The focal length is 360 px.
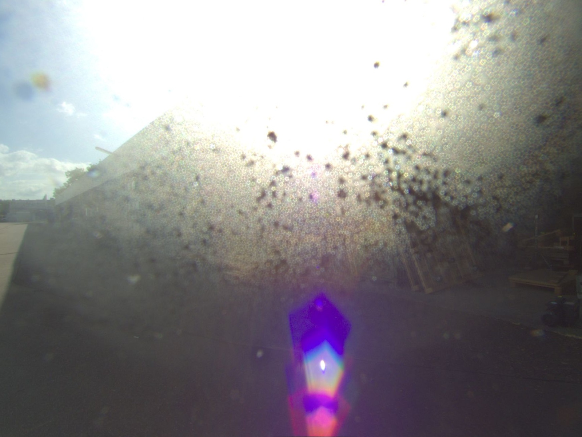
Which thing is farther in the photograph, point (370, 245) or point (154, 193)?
point (154, 193)

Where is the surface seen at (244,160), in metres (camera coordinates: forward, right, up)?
(25.17, -3.18, 3.89)

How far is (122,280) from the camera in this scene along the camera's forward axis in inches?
312

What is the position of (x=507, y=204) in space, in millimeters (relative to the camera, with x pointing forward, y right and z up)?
(13880, 8723, 541)

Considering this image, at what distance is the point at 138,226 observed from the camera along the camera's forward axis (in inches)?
804

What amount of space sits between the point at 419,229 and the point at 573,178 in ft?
45.1

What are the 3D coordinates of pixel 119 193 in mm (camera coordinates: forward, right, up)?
(25228, -11636, 1594)

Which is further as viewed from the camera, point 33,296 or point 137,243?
point 137,243

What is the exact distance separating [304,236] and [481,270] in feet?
13.0

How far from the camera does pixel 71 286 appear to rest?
292 inches

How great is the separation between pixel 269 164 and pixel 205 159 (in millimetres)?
5005

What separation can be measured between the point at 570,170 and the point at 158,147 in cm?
1871

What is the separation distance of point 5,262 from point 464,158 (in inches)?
810

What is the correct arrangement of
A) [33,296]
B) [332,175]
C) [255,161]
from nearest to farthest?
[33,296] < [332,175] < [255,161]

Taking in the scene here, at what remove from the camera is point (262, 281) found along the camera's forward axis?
24.3 feet

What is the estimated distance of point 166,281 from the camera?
7757mm

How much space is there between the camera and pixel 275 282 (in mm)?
7264

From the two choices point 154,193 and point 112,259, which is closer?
point 112,259

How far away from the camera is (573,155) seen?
49.8 feet

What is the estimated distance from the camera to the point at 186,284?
23.8 feet

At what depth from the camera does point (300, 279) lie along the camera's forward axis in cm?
735

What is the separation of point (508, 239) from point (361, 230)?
570 cm

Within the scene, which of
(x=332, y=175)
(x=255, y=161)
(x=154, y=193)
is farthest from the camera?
(x=255, y=161)
